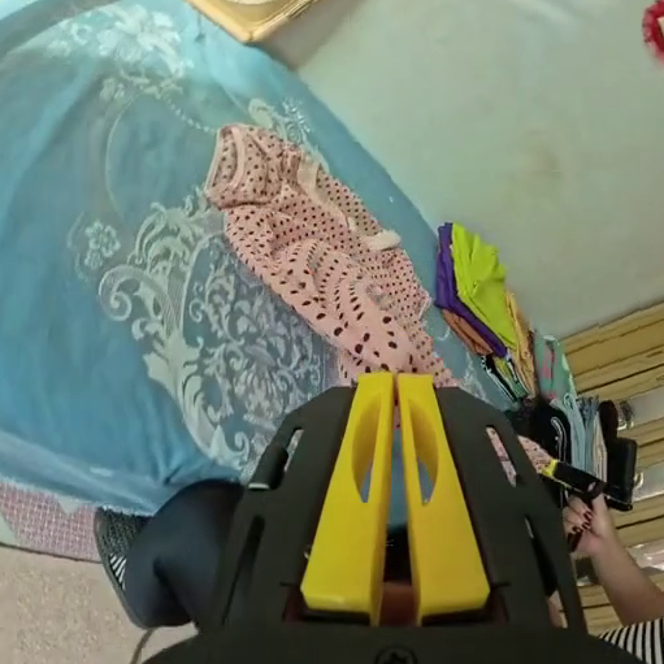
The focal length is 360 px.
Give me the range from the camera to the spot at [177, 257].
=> That's 43.5 cm.
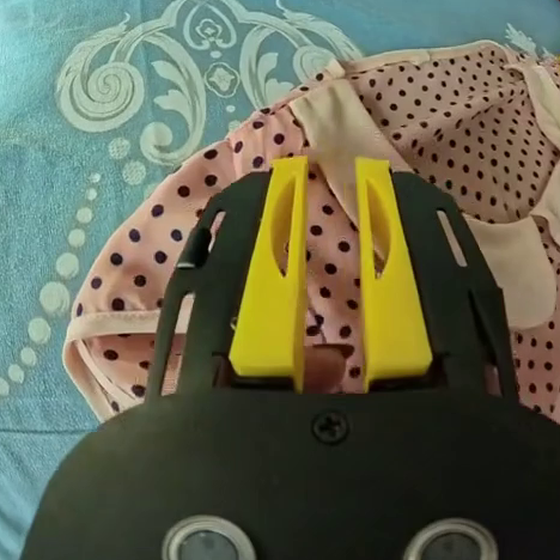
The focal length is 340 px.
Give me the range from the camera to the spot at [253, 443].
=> That's 5.7 cm.
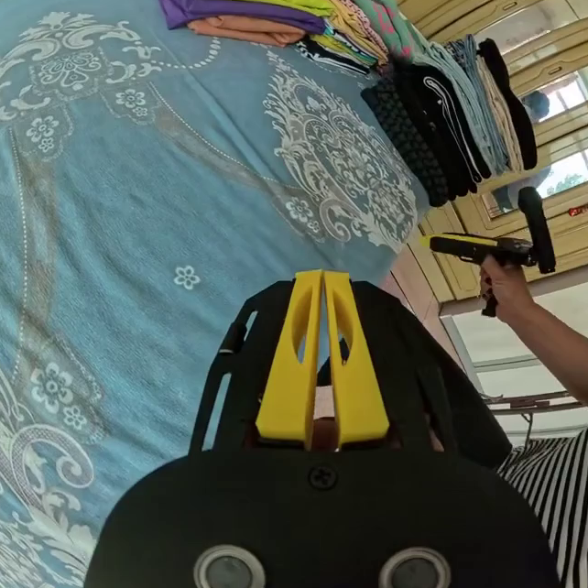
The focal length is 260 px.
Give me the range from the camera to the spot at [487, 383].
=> That's 190.3 cm.
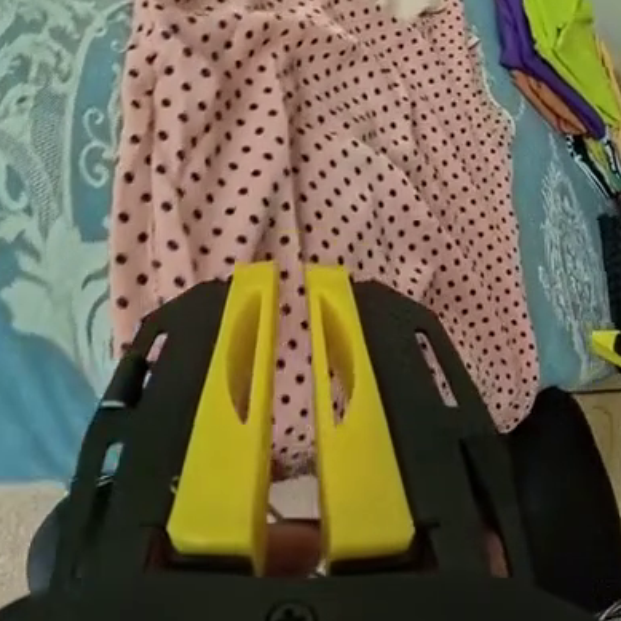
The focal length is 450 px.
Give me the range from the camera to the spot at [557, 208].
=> That's 79.8 cm.
